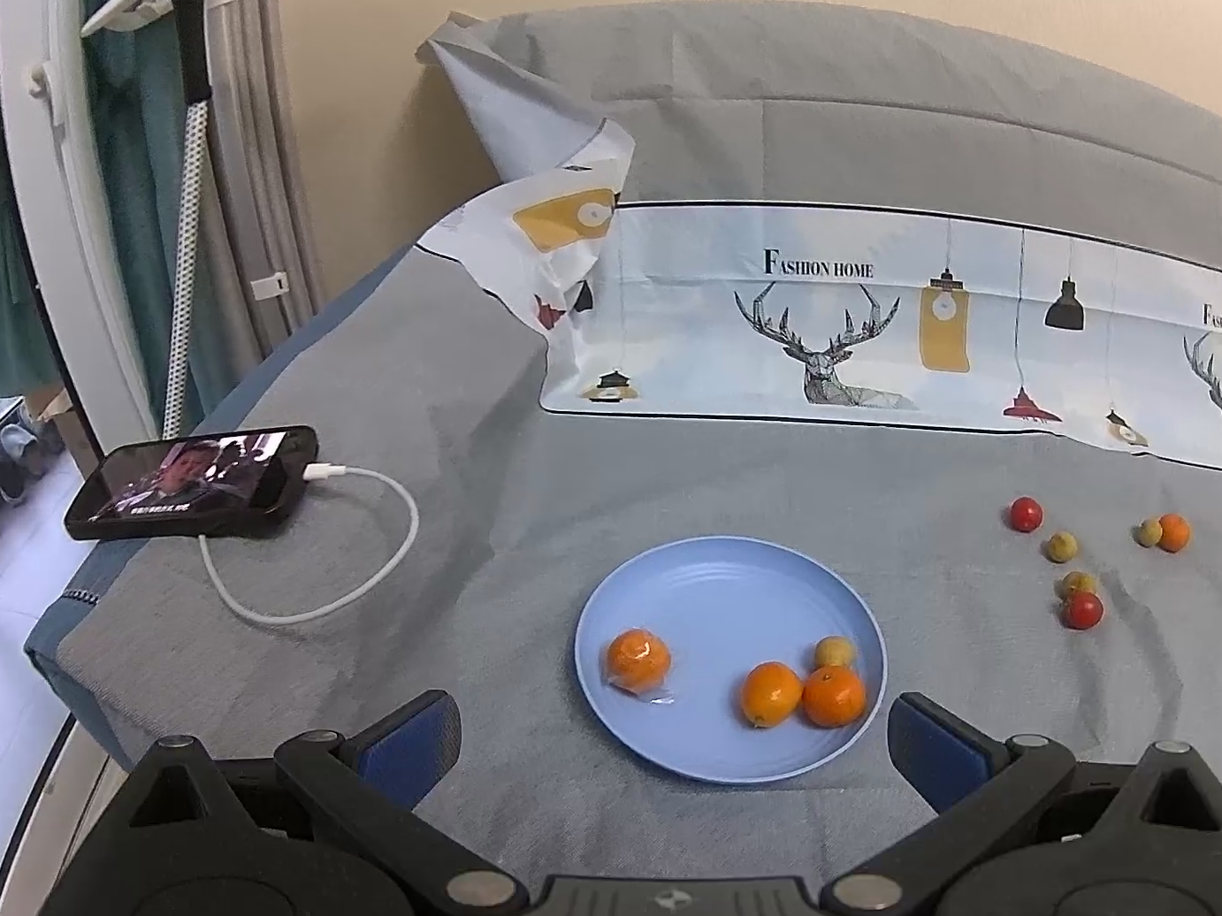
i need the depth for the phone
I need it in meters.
0.283 metres
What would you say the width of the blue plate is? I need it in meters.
0.197 metres
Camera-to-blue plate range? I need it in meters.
0.458 metres
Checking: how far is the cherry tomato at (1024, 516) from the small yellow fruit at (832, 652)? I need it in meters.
0.254 metres
